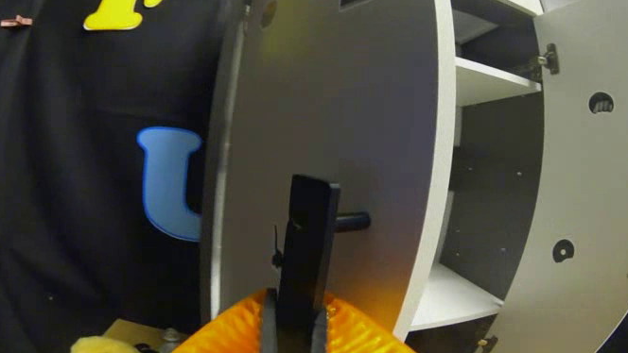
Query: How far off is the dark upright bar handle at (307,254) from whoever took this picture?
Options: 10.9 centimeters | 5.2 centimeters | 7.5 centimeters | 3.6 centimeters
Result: 10.9 centimeters
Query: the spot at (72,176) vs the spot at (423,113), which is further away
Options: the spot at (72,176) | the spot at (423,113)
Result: the spot at (72,176)
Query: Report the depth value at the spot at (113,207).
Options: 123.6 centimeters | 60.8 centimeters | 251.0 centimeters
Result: 60.8 centimeters
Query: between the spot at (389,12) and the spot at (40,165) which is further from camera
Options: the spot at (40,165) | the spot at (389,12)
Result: the spot at (40,165)
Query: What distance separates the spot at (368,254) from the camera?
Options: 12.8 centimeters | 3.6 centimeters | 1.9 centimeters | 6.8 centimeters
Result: 12.8 centimeters
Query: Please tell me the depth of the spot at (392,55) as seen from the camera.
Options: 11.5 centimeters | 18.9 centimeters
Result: 11.5 centimeters
